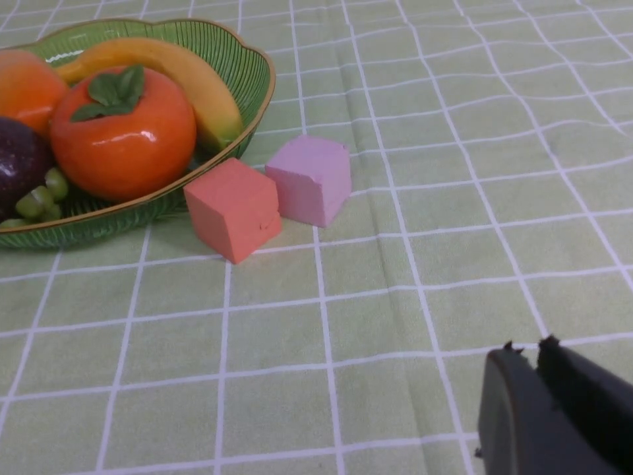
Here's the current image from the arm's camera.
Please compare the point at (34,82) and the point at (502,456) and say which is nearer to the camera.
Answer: The point at (502,456)
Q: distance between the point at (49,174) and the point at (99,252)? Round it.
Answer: 5 cm
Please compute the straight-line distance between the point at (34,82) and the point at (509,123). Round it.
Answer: 30 cm
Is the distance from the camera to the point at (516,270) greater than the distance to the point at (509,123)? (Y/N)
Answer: N
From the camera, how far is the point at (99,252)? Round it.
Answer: 33 cm
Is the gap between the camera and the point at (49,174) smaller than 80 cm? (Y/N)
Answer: Y
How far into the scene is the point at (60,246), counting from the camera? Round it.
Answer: 34 cm
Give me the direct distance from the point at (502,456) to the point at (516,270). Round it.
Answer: 22 cm
